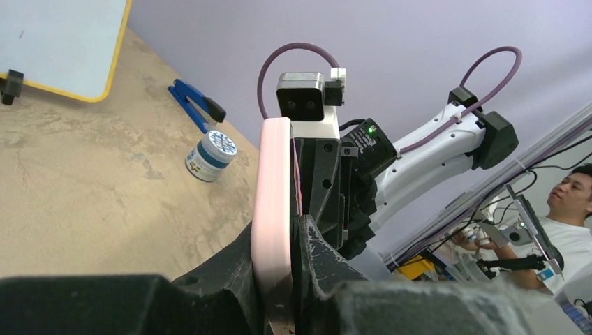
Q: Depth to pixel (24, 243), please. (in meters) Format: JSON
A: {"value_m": 0.271}
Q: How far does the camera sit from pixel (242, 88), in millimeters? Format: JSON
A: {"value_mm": 782}
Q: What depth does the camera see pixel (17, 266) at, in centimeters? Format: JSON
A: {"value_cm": 25.7}
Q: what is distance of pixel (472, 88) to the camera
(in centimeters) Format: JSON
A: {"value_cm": 68.3}
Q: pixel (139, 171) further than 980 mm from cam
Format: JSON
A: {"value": false}
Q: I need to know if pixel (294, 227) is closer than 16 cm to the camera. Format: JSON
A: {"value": true}
